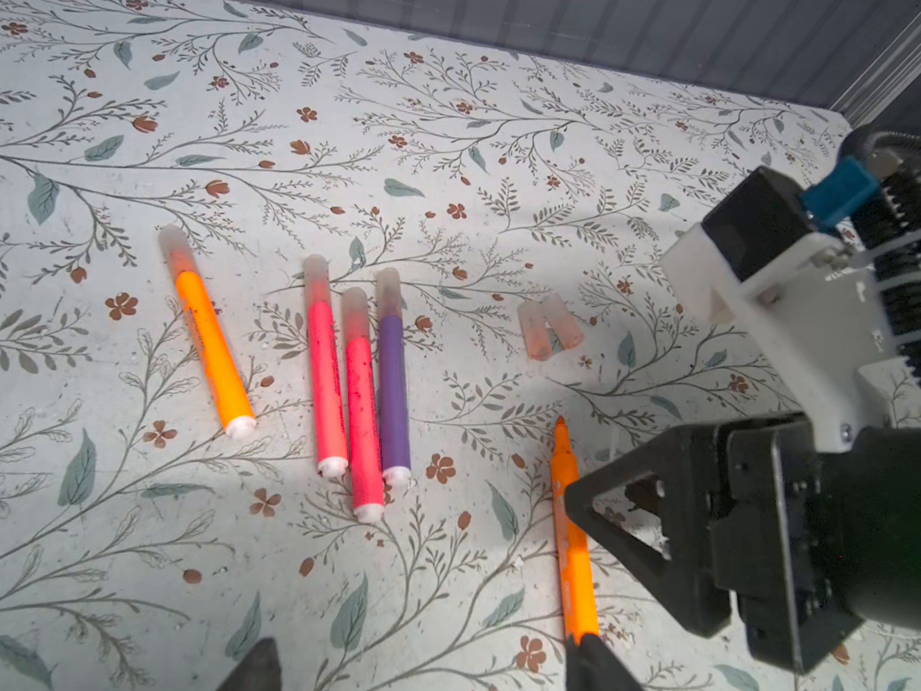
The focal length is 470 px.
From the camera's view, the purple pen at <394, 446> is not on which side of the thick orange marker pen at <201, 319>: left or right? Left.
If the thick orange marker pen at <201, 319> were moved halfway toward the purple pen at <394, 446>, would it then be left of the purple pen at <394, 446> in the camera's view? Yes.
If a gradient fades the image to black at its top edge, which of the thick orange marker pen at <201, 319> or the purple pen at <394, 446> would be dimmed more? The thick orange marker pen.
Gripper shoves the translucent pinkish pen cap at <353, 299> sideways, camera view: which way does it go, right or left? Left.
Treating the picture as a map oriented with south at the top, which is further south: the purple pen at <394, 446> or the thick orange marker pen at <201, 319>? The thick orange marker pen.
